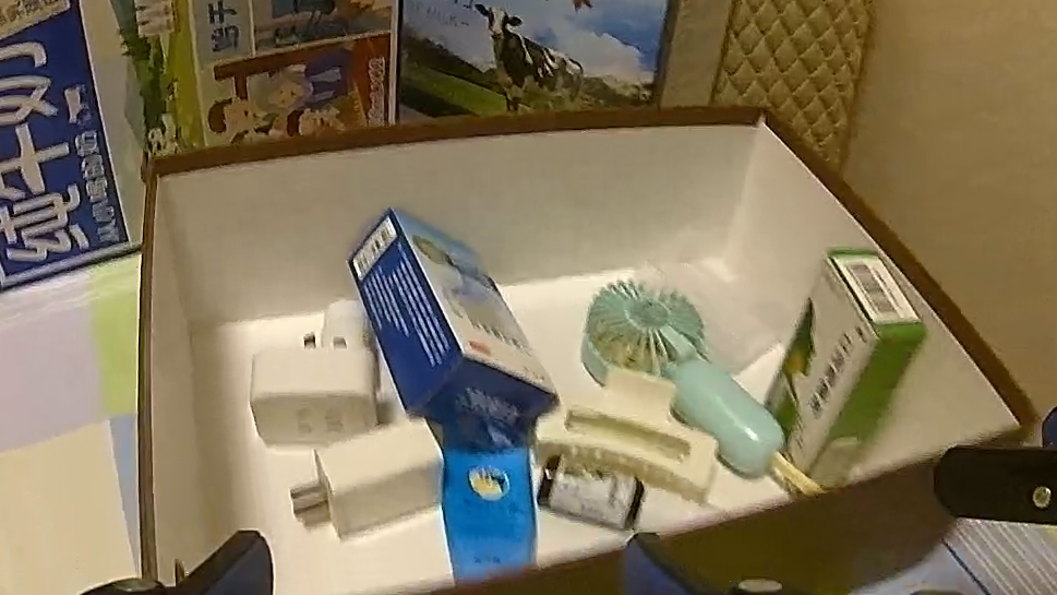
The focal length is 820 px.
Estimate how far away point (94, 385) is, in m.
0.414
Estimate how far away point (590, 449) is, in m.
0.370
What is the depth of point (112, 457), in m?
0.383
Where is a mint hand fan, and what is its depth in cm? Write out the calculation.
Pixel: (644, 333)
Edge pixels: (590, 305), (781, 430)
Size in the image = sqrt((781 - 590)**2 + (430 - 305)**2) = 228 px
Real size ~ 11.9 cm
Depth = focal length * real size / size in the image = 820 * 11.9 / 228 = 42.8 cm
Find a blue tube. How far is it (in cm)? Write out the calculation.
Pixel: (491, 508)
Edge pixels: (442, 515), (535, 509)
Size in the image = sqrt((535 - 442)**2 + (515 - 509)**2) = 93 px
Real size ~ 4.3 cm
Depth = focal length * real size / size in the image = 820 * 4.3 / 93 = 37.9 cm
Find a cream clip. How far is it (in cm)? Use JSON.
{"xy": [633, 448], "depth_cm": 37.2}
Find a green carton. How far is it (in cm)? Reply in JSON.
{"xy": [851, 355], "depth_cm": 32.3}
